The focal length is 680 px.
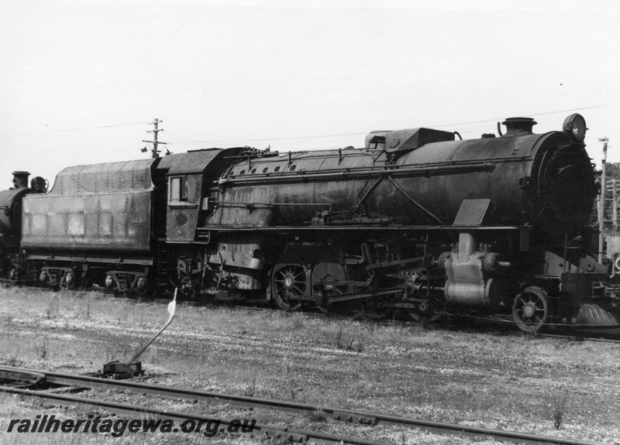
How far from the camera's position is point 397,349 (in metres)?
11.5

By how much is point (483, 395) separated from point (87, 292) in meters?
15.0

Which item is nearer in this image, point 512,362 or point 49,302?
point 512,362

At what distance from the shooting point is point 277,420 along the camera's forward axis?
6.84 m

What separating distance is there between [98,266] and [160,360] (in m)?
11.5

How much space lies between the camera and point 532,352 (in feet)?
36.7

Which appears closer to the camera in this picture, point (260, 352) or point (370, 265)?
point (260, 352)

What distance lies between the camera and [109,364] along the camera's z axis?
9219 millimetres

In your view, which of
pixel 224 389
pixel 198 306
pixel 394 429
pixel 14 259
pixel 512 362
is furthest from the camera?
pixel 14 259

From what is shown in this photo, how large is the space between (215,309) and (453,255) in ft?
22.5

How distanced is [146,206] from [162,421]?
1296cm

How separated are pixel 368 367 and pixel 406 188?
5014 millimetres

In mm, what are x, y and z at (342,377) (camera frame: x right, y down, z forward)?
(447, 2103, 9211)

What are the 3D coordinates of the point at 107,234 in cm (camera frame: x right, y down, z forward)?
(-596, 34, 1997)

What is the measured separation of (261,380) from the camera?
351 inches

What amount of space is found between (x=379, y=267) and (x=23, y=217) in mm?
14220

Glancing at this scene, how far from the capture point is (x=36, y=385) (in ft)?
27.6

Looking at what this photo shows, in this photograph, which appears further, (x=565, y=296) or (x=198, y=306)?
(x=198, y=306)

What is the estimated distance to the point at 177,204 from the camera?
18359 millimetres

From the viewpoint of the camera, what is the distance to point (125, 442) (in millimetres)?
6148

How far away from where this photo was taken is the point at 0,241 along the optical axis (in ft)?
83.1

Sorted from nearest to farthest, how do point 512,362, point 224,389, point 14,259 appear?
point 224,389 → point 512,362 → point 14,259

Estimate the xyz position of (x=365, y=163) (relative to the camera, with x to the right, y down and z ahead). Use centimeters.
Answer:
(122, -130, 1496)
